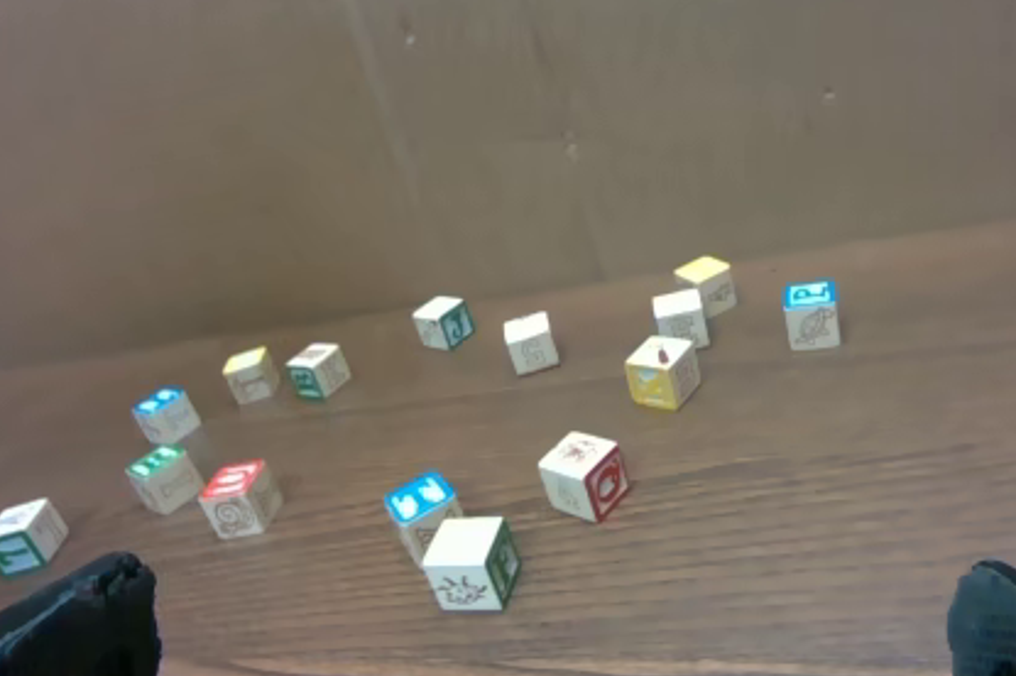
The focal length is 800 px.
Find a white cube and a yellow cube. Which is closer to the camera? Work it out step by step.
White cube: at (473, 559), depth ≈ 34.3 cm
Yellow cube: at (659, 368), depth ≈ 44.9 cm
Depths: 34.3 < 44.9
Closer to the camera: white cube
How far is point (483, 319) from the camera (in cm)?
64.4
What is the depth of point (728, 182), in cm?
60.2
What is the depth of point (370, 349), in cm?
65.2
